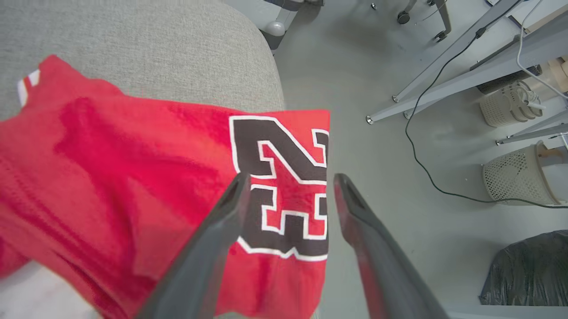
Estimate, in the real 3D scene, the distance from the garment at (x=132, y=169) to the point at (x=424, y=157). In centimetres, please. ~114.3 centimetres
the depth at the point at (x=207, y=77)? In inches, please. Roughly 8.6 inches from the viewpoint.
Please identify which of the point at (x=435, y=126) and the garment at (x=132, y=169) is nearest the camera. The garment at (x=132, y=169) sits closer.
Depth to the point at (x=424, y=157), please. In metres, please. It's roughly 1.001 metres from the lens.
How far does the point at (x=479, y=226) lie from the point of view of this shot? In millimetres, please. The depth is 1095 millimetres.
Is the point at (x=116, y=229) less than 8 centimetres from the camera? No.
